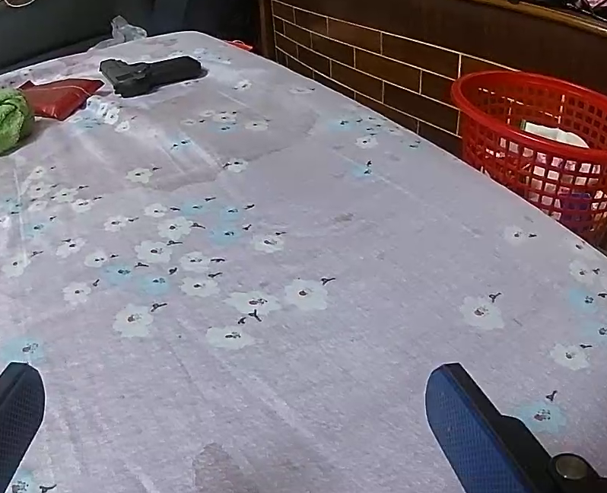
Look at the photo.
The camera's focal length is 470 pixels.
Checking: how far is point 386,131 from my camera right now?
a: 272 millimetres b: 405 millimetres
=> b
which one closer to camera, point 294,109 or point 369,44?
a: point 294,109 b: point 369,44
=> a
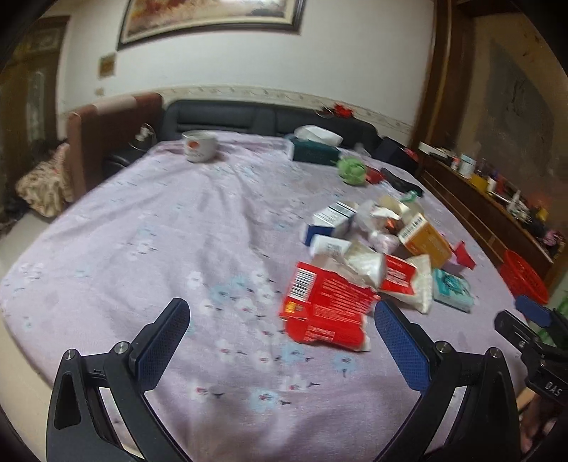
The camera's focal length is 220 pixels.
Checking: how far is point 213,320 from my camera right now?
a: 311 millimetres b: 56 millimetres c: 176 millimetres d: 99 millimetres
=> c
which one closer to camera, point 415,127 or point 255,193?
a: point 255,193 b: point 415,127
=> a
